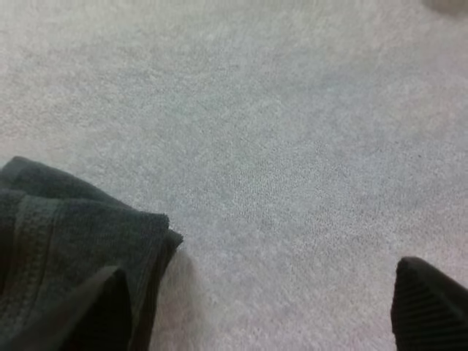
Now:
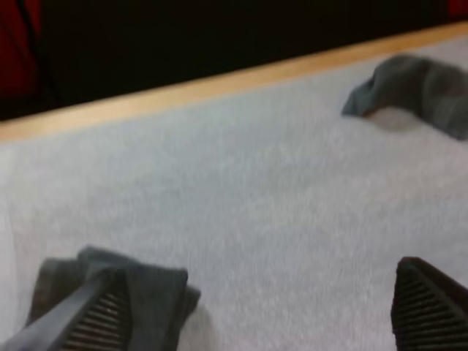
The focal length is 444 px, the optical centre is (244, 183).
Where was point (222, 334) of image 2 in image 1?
[209, 291]
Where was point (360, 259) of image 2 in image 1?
[386, 199]
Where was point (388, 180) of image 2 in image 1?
[431, 88]
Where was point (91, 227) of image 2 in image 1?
[19, 117]
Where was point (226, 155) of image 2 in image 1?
[217, 18]
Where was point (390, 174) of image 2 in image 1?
[434, 78]
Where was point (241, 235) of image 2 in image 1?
[236, 151]
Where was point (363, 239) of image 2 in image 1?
[391, 171]
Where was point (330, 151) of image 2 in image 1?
[362, 31]
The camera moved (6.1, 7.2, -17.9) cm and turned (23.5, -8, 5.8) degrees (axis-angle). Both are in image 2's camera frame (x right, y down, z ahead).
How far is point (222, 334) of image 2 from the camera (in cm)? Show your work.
Same point in image 1: (209, 291)
Lens distortion: small
With the camera's turn undone = (209, 291) rotated by (-23.5, 8, -5.8) degrees = (295, 520)
Shift in y = 520 - 334 = 186 px
Pixels from centre = 520 - 183 = 337 px
Depth = (focal length × move down - pixels from centre × move ahead) / shift = (444 × 7.2 - 337 × (-17.9)) / 186 = (3196.8 - (-6032.3)) / 186 = 9229.1 / 186 = 49.6 cm
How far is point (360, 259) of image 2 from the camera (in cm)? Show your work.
Same point in image 1: (386, 199)
Lens distortion: small
With the camera's turn undone = (386, 199) rotated by (-23.5, 8, -5.8) degrees = (489, 381)
Shift in x = 489 - 360 = 129 px
Pixels from centre = 489 - 244 = 245 px
Depth = (focal length × move right - pixels from centre × move ahead) / shift = (444 × 6.1 - 245 × (-17.9)) / 129 = (2708.4 - (-4385.5)) / 129 = 7093.9 / 129 = 55.0 cm
